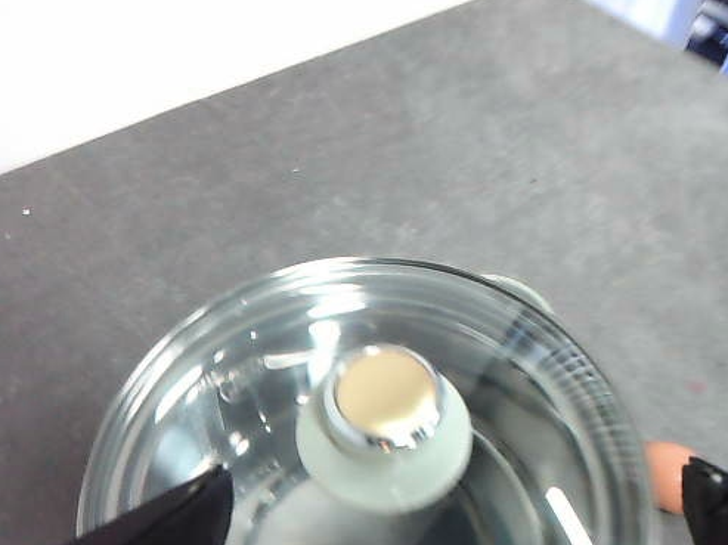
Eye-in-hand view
* **end-effector offset to the lid at (375,496):** 32 millimetres left; 74 millimetres down; 109 millimetres forward
* **distance from fingertips to the egg at (668,474):** 344 millimetres
